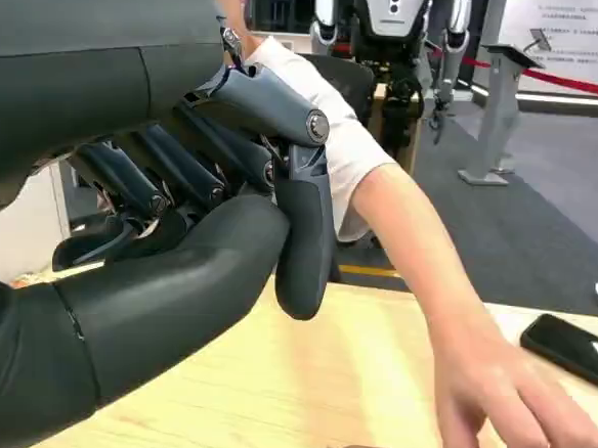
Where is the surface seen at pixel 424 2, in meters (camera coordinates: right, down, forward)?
(0.494, -0.875, 1.747)

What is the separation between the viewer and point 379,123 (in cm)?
214.4

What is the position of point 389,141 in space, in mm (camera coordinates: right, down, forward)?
(439, -401, 2167)

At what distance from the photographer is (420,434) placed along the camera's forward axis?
0.397 meters

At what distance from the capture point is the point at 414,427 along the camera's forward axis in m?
0.403

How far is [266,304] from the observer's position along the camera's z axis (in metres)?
0.572

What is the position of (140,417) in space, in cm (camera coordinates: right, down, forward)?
(-14.1, 17.3, 39.2)

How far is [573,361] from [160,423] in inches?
16.89

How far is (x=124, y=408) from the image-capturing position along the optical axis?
0.399m

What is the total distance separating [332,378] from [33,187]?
1.459 ft

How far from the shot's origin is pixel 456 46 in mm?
1853

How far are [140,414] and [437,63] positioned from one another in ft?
6.347

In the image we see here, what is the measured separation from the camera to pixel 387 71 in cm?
199.1

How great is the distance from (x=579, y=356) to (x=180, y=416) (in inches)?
16.65

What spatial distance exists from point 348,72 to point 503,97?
98.33 inches

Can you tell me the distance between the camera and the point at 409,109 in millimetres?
2042

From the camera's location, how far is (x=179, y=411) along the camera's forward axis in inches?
15.79
